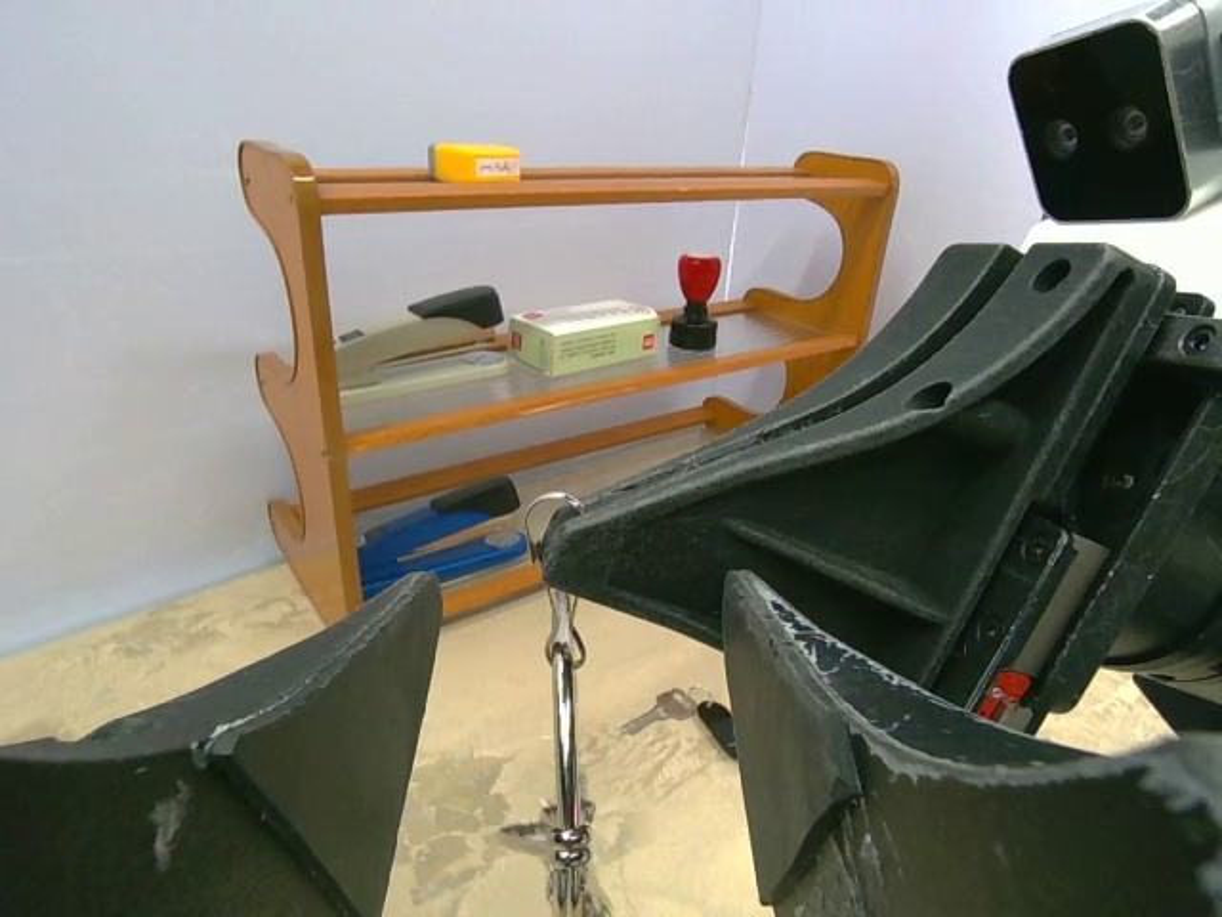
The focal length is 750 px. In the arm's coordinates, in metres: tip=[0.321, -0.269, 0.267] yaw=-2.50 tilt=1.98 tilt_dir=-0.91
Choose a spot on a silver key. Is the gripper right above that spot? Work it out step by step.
Silver key: pixel (673, 705)
Where the gripper would land: (579, 589)
Offset right in the picture ≈ 0.055 m
Offset up in the picture ≈ 0.240 m (measured in the arm's xy plane; from this camera angle, the point appears below the landing spot)
Picture right, in the arm's axes = (cos(yaw), sin(yaw)) = (cos(-2.50), sin(-2.50)) = (-0.801, -0.598)
Picture up, in the arm's axes = (-sin(yaw), cos(yaw)) = (0.598, -0.801)
Move = offset right * picture right + offset up * picture up = 0.055 * (-0.801, -0.598) + 0.240 * (0.598, -0.801) = (0.099, -0.225) m
New position = tip + move = (0.321, -0.269) + (0.099, -0.225) = (0.420, -0.494) m
Length of the move = sqrt(0.099^2 + (-0.225)^2) = 0.246 m
Lined up (within 0.02 m)? 0.246 >= 0.02, so no
